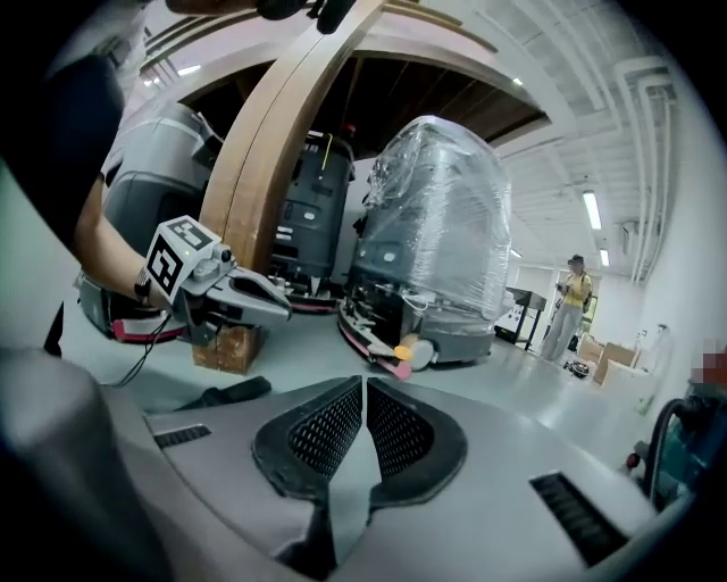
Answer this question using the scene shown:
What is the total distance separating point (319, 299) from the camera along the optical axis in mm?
960

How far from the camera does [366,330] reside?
2.160 ft

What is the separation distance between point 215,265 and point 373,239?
684 millimetres

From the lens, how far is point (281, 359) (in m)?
0.490

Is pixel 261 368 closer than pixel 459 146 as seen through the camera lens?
Yes

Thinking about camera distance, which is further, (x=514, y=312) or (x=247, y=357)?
(x=514, y=312)

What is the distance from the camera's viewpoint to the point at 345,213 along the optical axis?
1.649m

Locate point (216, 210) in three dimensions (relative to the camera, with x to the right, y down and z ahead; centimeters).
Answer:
(-32.0, -17.6, 28.0)

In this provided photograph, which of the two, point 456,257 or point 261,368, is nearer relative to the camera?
point 261,368

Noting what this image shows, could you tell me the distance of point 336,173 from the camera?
86.9 centimetres

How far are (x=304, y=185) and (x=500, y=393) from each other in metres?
1.379

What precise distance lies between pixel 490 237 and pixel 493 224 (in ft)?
0.215

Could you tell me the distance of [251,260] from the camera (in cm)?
32.8

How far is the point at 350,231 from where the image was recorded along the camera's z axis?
1.667 meters

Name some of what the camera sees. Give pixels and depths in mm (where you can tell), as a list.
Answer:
- distant person [568,290]
- plastic-wrapped machine [437,227]: 549 mm

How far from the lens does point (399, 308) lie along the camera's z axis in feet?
2.250

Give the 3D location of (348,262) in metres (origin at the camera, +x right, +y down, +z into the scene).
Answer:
(-0.169, -0.303, 1.671)

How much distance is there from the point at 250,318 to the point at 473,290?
2.335 ft
